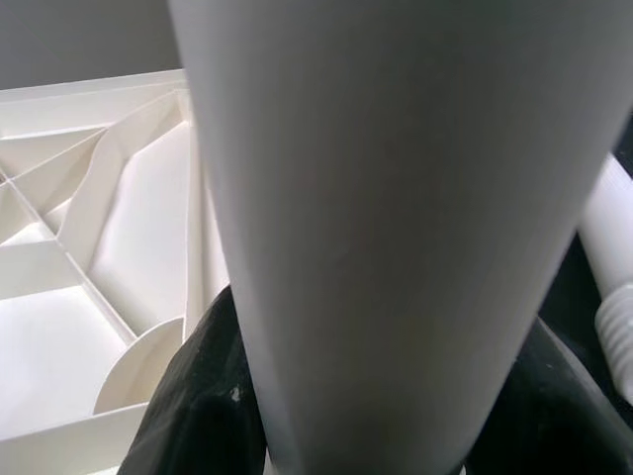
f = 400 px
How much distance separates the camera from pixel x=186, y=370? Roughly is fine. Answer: Looks like 0.06 m.
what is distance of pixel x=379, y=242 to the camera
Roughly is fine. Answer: It's about 0.05 m away.
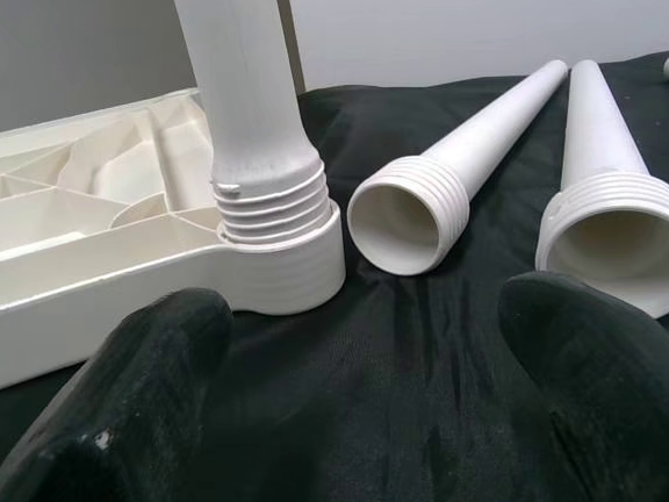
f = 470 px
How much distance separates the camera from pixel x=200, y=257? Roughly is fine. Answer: Looks like 0.18 m.
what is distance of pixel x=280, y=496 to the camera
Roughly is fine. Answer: It's about 0.13 m away.
